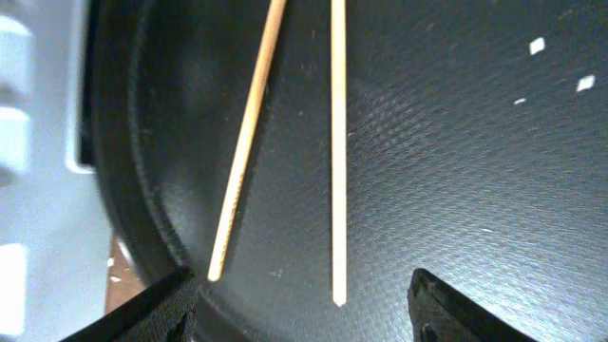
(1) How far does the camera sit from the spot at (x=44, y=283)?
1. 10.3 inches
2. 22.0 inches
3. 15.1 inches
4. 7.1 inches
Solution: 4.
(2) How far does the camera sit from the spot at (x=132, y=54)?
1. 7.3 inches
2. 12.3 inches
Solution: 1.
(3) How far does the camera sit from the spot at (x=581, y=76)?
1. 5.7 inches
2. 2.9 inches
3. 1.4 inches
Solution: 1.
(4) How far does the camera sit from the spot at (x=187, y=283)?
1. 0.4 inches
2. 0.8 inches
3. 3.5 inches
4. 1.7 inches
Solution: 3.
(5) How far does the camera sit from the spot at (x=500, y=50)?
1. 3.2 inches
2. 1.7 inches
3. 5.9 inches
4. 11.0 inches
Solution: 3.
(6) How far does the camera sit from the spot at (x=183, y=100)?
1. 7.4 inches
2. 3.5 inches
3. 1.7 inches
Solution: 1.
